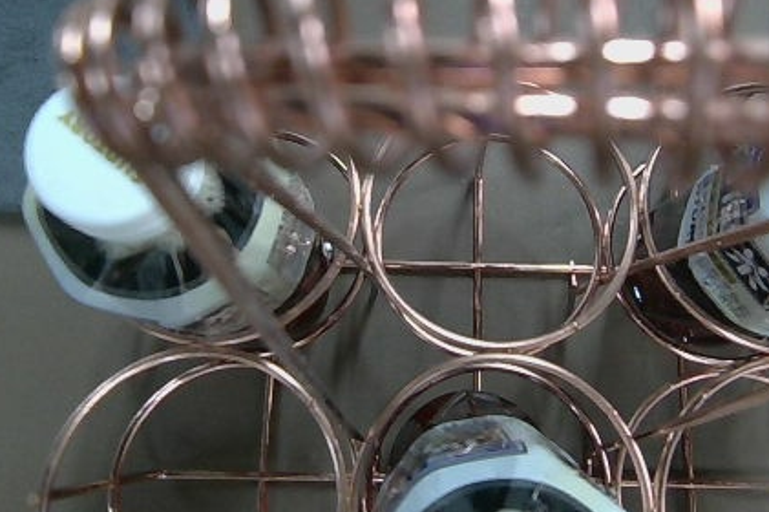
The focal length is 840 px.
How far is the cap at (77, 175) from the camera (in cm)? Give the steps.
Physical span ≈ 3.1 cm
Edges: (32, 122), (136, 244)
Span in the image = √((136 − 32)² + (244 − 122)²) = 160 px
Distance from the camera = focal length × physical span / span in the image = 840 × 3.1 / 160 = 16.3 cm
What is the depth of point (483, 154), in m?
0.37
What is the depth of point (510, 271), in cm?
37.4
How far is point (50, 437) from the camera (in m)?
0.35
